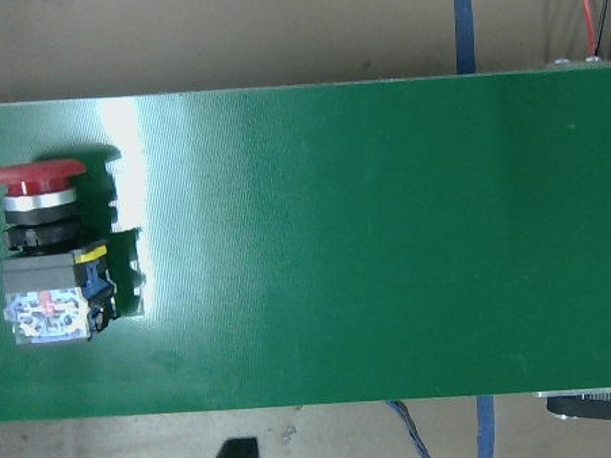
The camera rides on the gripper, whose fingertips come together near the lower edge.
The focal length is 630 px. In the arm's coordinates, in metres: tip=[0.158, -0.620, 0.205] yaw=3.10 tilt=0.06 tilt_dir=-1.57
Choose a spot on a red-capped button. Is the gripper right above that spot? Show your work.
Red-capped button: at (38, 178)
Where the gripper would land: (428, 330)
Error right in the image ≈ -0.170 m
Error up in the image ≈ 0.075 m
Image right, in the arm's axes = (cos(yaw), sin(yaw)) = (cos(3.10), sin(3.10)) = (-0.999, 0.042)
Image up, in the arm's axes = (-sin(yaw), cos(yaw)) = (-0.042, -0.999)
Move = error right × image right + error up × image up = -0.170 × (-0.999, 0.042) + 0.075 × (-0.042, -0.999) = (0.167, -0.082) m
Goal = tip + move = (0.158, -0.620) + (0.167, -0.082) = (0.325, -0.702) m
Distance to move = √(0.167² + (-0.082)²) = 0.186 m
Lined up (within 0.02 m)? 0.186 ≥ 0.02, so no
